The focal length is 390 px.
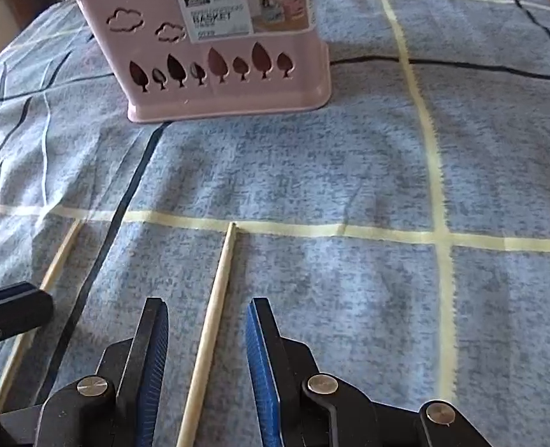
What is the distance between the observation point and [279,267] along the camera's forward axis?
6.85 inches

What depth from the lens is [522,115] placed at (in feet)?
0.69

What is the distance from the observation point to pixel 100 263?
0.19 metres

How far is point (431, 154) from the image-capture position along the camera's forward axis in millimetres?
199

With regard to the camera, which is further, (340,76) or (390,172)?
(340,76)

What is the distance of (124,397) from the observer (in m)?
0.07

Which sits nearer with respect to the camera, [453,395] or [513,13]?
[453,395]

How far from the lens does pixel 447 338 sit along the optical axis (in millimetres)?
142

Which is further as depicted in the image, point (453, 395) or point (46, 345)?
point (46, 345)

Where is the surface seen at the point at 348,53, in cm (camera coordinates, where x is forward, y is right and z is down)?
(27.4, 5.9, -12.6)

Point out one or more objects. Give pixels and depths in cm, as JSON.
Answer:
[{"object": "stick", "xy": [219, 276], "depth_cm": 17.2}, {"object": "cloth-covered table", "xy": [525, 168], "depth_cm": 18.4}]

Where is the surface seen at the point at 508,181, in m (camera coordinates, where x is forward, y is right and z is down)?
(0.181, 0.125, -0.021)

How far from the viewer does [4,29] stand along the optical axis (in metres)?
1.12

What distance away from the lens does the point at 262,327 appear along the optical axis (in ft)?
0.34

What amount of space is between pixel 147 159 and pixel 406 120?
15.9 cm

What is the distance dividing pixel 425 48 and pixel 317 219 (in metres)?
0.18

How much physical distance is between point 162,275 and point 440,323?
0.415 feet

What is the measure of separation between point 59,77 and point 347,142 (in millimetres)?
297
